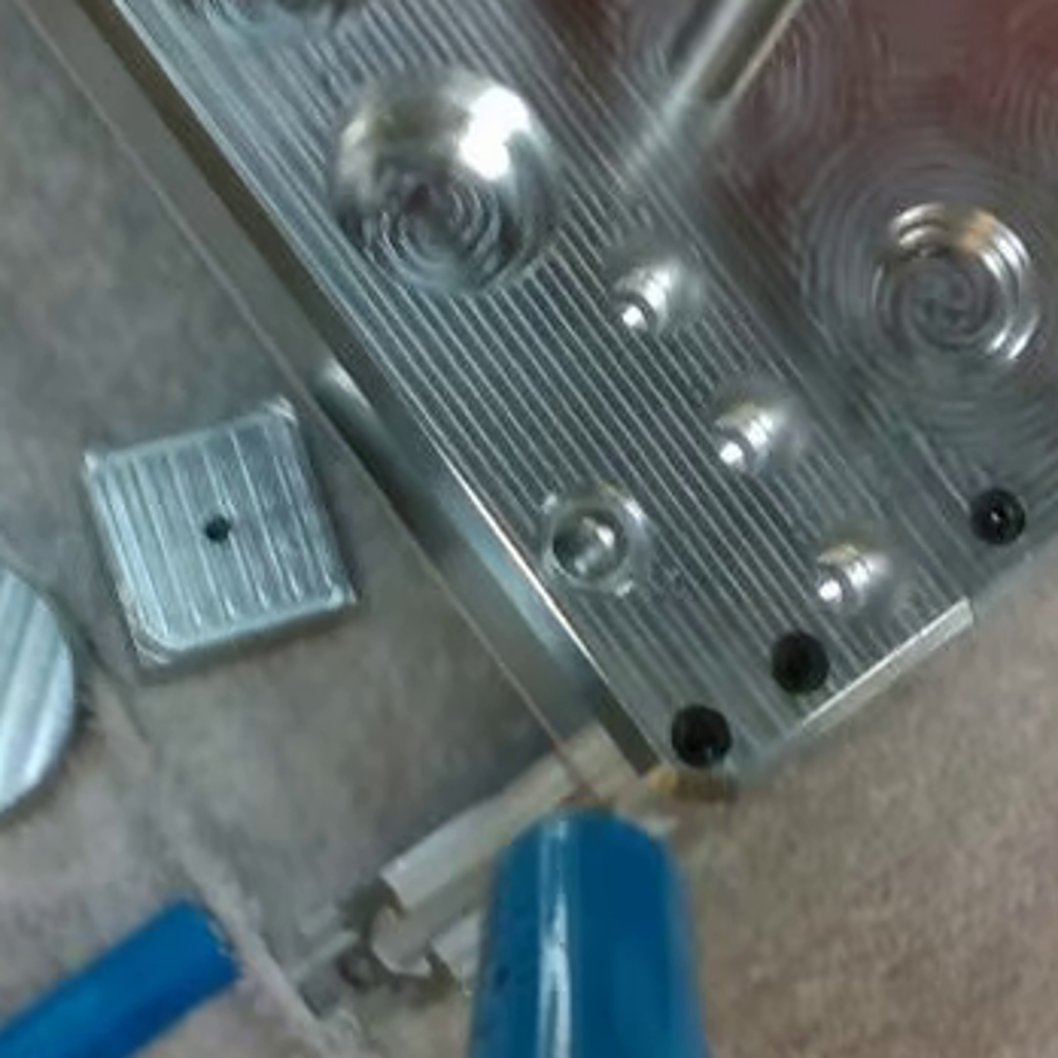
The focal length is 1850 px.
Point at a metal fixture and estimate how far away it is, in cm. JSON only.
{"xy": [214, 530], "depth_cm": 32.3}
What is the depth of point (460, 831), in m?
0.33
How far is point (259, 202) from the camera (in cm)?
30.6
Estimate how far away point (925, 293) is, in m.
0.33
